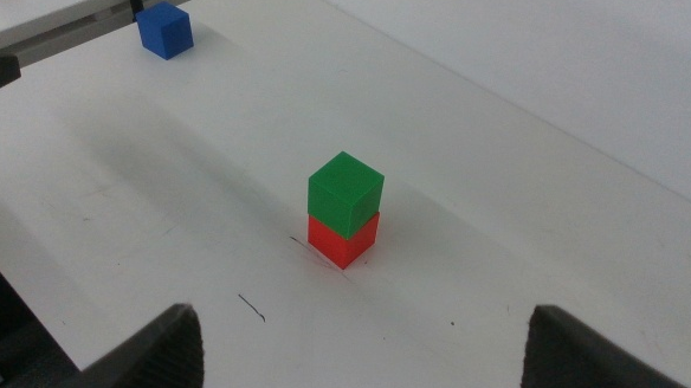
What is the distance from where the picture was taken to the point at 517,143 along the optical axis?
685 millimetres

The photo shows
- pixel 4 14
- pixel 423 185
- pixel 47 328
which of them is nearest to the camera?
pixel 47 328

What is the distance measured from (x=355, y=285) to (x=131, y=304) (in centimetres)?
20.9

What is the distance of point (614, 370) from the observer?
0.291 ft

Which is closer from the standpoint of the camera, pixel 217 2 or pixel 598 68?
pixel 598 68

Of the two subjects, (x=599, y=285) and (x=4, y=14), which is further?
(x=4, y=14)

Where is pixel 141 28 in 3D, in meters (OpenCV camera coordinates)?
(-0.278, -0.225, 0.726)

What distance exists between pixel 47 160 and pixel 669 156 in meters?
0.718

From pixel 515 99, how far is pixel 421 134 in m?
0.156

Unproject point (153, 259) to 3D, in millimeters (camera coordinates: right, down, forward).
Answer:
(-189, 65, 521)

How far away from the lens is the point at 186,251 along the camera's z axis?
531mm

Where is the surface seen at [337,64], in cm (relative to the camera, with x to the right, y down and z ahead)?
(-1.1, -18.6, 77.2)

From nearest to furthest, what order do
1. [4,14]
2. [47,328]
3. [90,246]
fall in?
[47,328] → [90,246] → [4,14]

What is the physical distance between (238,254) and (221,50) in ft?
1.201

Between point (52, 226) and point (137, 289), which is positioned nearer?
point (137, 289)

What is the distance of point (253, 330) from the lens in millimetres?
479

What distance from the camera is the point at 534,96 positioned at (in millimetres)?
718

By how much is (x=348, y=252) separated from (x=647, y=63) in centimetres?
39.6

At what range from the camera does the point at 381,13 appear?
2.672ft

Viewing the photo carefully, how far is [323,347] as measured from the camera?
0.474 meters

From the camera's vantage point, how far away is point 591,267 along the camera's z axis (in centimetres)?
56.2

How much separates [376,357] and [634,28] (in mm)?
449

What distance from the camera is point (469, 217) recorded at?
0.595m
